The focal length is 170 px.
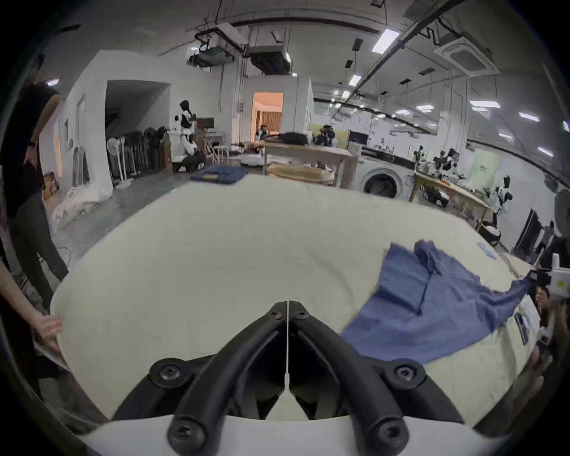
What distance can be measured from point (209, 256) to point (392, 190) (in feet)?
5.387

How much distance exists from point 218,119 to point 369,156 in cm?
563.6

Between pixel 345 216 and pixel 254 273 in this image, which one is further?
pixel 345 216

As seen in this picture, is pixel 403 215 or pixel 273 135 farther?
pixel 273 135

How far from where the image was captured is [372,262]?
1.303 feet

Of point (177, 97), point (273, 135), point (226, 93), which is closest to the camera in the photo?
point (273, 135)

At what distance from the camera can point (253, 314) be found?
10.07 inches

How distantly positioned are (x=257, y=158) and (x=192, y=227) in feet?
11.295

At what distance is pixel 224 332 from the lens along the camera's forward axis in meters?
0.221

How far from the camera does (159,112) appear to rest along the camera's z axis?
298.8 centimetres

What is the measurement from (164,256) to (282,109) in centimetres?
643.4

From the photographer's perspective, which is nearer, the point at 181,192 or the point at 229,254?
the point at 229,254

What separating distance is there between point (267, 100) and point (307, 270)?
6.975 meters

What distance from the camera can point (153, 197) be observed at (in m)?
2.041

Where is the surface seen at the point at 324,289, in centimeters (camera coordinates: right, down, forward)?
(7.7, 12.0, 31.6)

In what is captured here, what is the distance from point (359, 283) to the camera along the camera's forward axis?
1.088 ft

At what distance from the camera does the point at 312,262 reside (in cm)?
38.0

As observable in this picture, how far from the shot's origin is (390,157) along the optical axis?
1212mm

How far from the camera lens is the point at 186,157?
2848mm

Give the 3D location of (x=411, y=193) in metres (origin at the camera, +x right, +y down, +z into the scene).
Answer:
(1.278, -0.361, 1.389)

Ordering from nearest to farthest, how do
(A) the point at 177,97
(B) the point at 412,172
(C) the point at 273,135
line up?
(B) the point at 412,172, (C) the point at 273,135, (A) the point at 177,97

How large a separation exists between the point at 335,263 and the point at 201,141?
4617 millimetres

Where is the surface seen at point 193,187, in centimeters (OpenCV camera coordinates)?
(-43.8, -19.7, 71.6)
